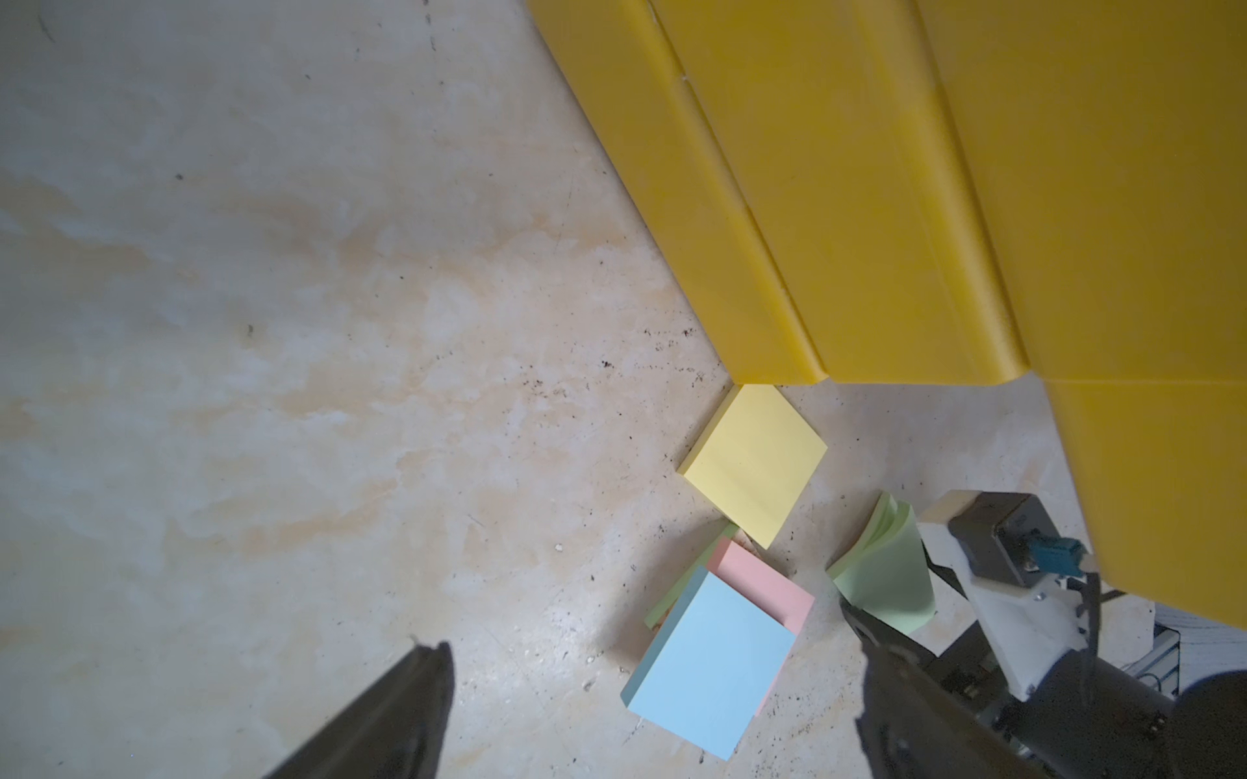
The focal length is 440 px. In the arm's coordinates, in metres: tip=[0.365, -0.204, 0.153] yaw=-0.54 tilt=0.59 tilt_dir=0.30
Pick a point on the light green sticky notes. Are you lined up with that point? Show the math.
Light green sticky notes: at (884, 572)
Spot straight below the gripper: (524, 500)
Offset right in the picture: about 0.237 m
Offset up in the picture: about -0.067 m
Picture right, in the arm's axes = (cos(yaw), sin(yaw)) = (cos(-0.54), sin(-0.54)) = (0.858, -0.514)
Picture up, in the arm's axes = (-sin(yaw), cos(yaw)) = (0.514, 0.858)
Move = offset right * picture right + offset up * picture up = 0.237 * (0.858, -0.514) + (-0.067) * (0.514, 0.858) = (0.169, -0.179) m
New position = tip + move = (0.365, -0.204) + (0.169, -0.179) = (0.534, -0.383) m
Distance to move = sqrt(0.169^2 + (-0.179)^2) = 0.246 m
Lined up (within 0.02 m)? 0.246 >= 0.02, so no
